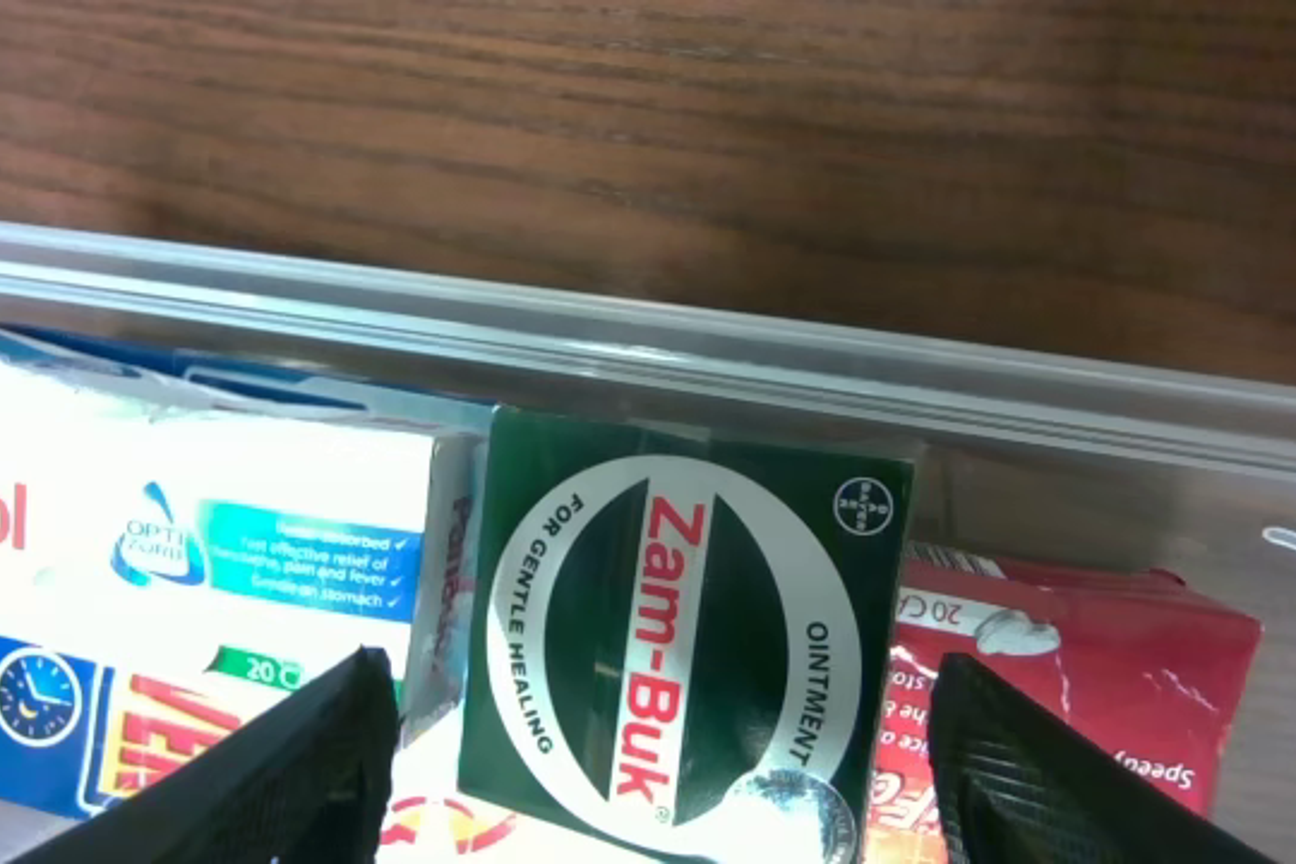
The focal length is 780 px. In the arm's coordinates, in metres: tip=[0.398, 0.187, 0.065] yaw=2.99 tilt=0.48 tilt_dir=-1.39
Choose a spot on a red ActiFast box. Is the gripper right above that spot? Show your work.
Red ActiFast box: pixel (1114, 646)
Going straight down, the gripper lands at: (678, 681)
Error right in the image ≈ 0.064 m
Error up in the image ≈ 0.003 m
Image right, in the arm's axes = (cos(yaw), sin(yaw)) = (cos(2.99), sin(2.99)) = (-0.989, 0.151)
Image up, in the arm's axes = (-sin(yaw), cos(yaw)) = (-0.151, -0.989)
Move = error right · image right + error up · image up = 0.064 · (-0.989, 0.151) + 0.003 · (-0.151, -0.989) = (-0.064, 0.007) m
Target = tip + move = (0.398, 0.187) + (-0.064, 0.007) = (0.334, 0.194) m
Distance to move = √((-0.064)² + 0.007²) = 0.064 m
Lined up (within 0.02 m)? 0.064 ≥ 0.02, so no
